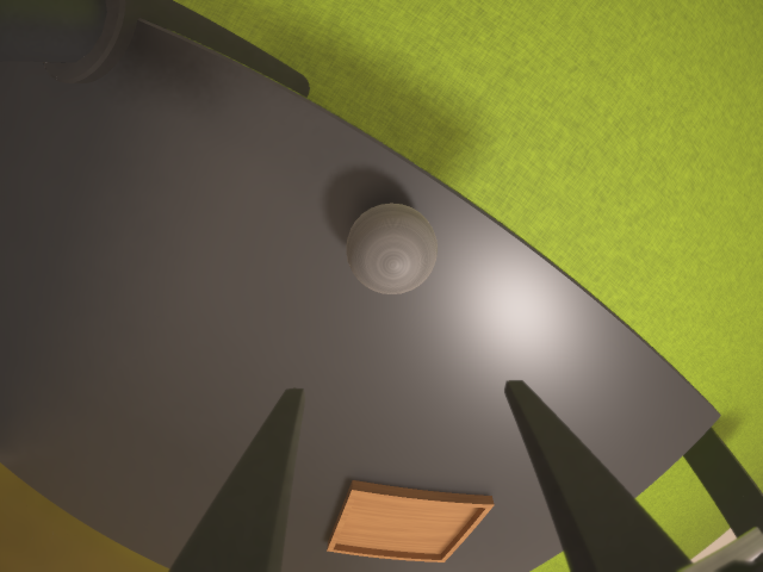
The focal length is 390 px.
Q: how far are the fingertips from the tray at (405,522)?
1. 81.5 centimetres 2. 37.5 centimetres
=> 2. 37.5 centimetres
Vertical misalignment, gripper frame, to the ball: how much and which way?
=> Up 0.5 centimetres
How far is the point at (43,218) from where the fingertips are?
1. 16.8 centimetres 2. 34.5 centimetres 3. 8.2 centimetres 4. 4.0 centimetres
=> 2. 34.5 centimetres
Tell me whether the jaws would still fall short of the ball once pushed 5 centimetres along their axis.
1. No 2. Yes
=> 2. Yes
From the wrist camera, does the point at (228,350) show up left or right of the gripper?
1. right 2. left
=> 2. left
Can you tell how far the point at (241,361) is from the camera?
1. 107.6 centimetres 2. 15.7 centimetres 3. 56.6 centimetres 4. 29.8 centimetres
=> 4. 29.8 centimetres
